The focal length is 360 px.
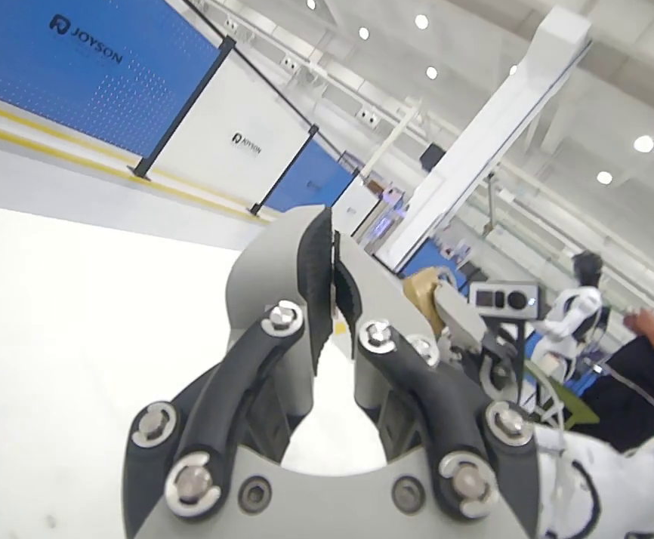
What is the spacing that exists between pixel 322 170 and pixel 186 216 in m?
2.188

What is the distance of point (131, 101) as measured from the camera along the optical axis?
2.203 m

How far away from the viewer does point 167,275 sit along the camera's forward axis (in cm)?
56.9

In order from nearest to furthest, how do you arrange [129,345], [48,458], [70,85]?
1. [48,458]
2. [129,345]
3. [70,85]

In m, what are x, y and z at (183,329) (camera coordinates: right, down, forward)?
(-0.191, 0.080, 0.496)

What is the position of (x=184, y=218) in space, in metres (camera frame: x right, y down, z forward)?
(-0.979, -0.351, 2.496)

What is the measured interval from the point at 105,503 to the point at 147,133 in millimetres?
2657

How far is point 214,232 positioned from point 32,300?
242.2cm

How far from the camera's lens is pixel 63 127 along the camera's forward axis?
6.696ft

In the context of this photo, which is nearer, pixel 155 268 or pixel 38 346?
pixel 38 346

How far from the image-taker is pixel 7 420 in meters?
0.265

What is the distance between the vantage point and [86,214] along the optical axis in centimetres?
171.9

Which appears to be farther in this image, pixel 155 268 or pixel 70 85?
pixel 70 85

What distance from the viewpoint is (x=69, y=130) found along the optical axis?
6.801 feet

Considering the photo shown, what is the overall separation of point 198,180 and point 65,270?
290.5 centimetres

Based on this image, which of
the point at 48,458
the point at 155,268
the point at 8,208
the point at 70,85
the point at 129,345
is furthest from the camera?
the point at 70,85

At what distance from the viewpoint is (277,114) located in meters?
3.182

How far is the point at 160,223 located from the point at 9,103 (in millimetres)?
951

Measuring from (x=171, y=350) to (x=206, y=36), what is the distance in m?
2.459

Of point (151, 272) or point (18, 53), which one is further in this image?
point (18, 53)

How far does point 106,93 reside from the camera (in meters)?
2.062

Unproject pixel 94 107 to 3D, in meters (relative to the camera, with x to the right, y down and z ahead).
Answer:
(-1.379, -0.952, 2.069)

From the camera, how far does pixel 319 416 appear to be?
54.9cm
